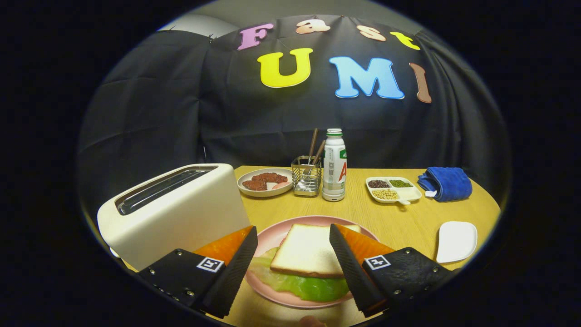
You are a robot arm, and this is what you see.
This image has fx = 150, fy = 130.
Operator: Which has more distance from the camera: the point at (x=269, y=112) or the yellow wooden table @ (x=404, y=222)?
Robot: It would be the point at (x=269, y=112).
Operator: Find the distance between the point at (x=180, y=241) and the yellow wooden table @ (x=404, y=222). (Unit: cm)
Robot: About 37.2 centimeters apart.
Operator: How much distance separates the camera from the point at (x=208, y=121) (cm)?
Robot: I'd say 83.3 centimeters.
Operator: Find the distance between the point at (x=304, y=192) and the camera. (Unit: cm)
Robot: The depth is 40.0 centimeters.
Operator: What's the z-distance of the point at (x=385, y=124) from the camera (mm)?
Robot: Roughly 592 millimeters from the viewpoint.
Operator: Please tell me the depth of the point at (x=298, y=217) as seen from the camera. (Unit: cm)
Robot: About 27.9 centimeters from the camera.
